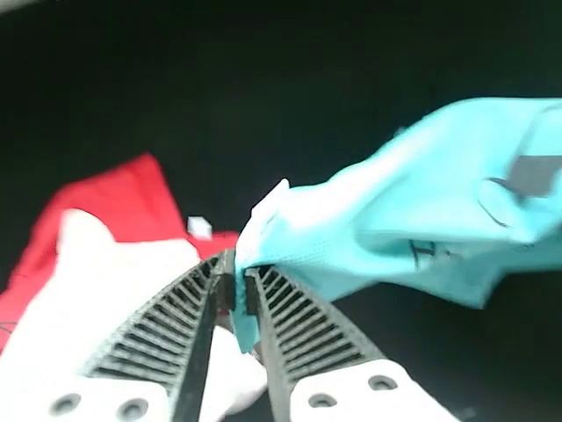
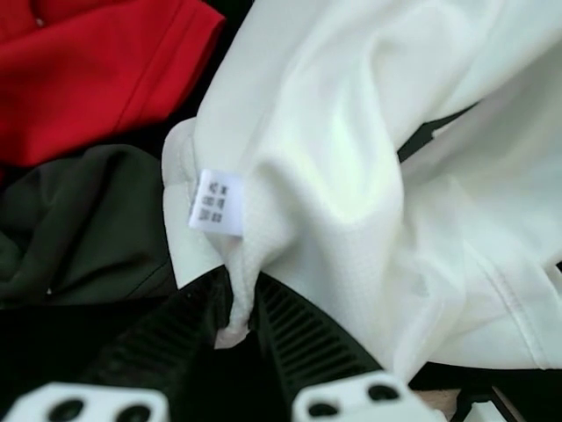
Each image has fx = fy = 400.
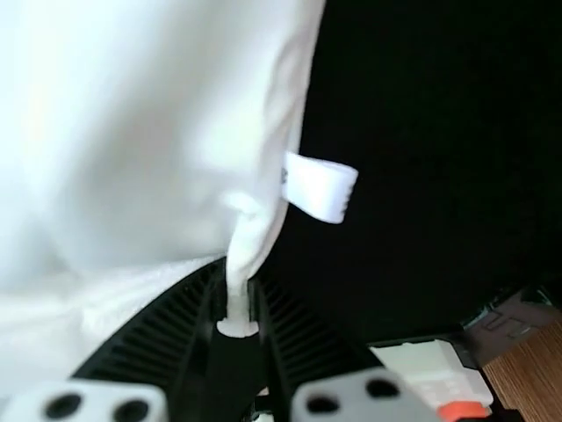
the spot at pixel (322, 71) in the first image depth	373 mm
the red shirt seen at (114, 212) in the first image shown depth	370 mm
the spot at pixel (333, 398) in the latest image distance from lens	91 mm
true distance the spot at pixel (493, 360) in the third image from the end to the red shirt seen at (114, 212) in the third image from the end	342 mm
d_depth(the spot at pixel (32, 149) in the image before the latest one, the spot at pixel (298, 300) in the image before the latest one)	120 mm
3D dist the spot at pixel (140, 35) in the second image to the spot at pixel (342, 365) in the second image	190 mm
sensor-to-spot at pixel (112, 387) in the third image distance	90 mm
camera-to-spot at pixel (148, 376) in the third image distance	99 mm
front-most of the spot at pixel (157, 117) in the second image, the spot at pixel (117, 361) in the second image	The spot at pixel (117, 361) in the second image
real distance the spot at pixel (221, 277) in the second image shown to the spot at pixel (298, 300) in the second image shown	25 mm
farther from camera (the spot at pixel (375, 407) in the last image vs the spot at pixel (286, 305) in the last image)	The spot at pixel (286, 305) in the last image
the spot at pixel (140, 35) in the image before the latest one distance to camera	203 mm
